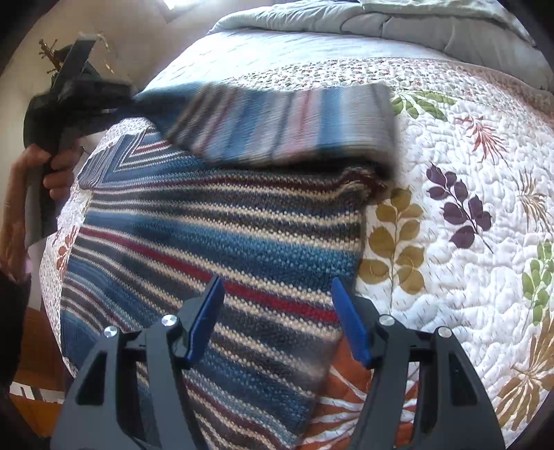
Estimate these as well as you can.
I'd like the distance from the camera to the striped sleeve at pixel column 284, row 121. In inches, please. Roughly 8.3 inches.
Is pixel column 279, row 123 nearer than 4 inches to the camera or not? no
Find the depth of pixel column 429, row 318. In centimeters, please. I'd estimate 11.7 centimeters.
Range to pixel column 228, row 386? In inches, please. The depth is 5.3 inches.
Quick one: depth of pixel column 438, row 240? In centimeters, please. Somewhere near 14.0 centimeters.
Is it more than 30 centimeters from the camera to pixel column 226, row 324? no
